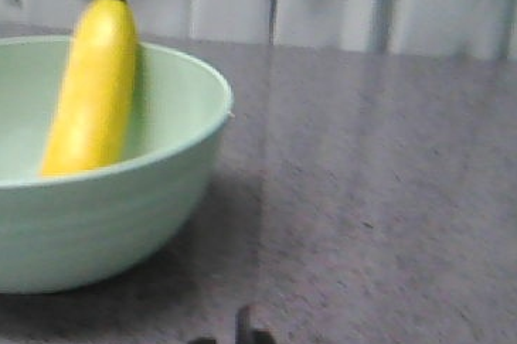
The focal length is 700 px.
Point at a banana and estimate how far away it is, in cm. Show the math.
Location: (87, 133)
Edge pixels: (63, 80), (130, 97)
Span in the image = sqrt((130 - 63)^2 + (97 - 80)^2) = 69 px
Real span: about 3.9 cm
Depth = focal length * real span / span in the image = 700 * 3.9 / 69 = 39.6 cm
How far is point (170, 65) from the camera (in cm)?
41.9
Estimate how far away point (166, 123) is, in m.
0.427
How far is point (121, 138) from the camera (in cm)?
40.9
